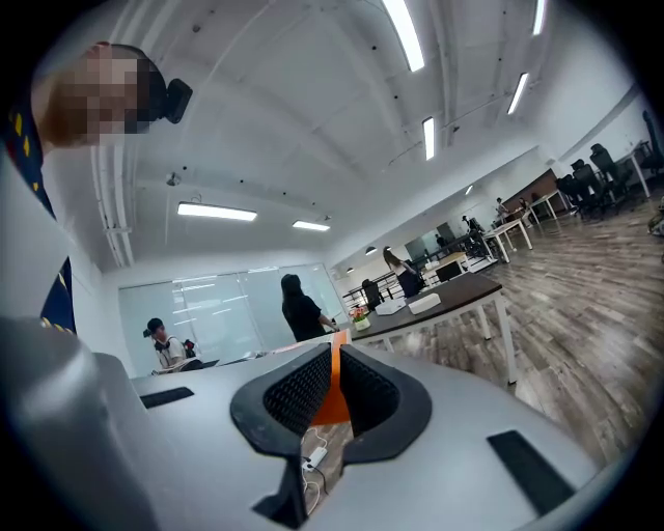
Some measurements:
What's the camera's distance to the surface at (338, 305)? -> 490.9 centimetres
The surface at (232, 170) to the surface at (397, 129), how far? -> 337.8 centimetres
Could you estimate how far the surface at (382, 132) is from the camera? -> 258.0 centimetres
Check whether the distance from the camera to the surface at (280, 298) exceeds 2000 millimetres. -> Yes
